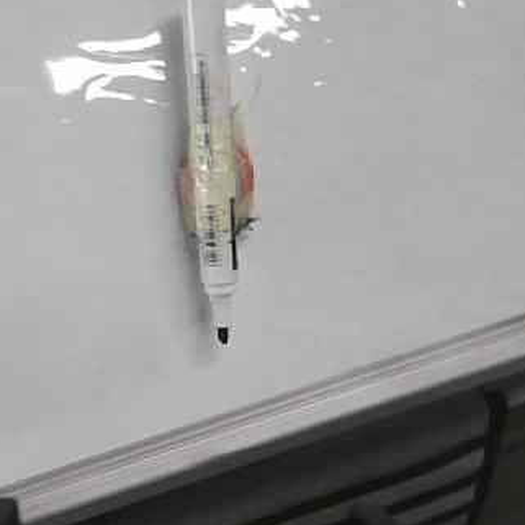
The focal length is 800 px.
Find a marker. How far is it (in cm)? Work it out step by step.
Position in the image: (210, 144)
Endpoints: (188, 157), (232, 154)
Apparent span = √((232 − 188)² + (157 − 154)²) = 44 px
True span ≈ 1.6 cm
Distance from the camera = focal length × true span ÷ apparent span = 800 × 1.6 ÷ 44 = 29.1 cm
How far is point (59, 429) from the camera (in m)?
0.332
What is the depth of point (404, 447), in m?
0.466
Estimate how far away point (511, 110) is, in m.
0.335
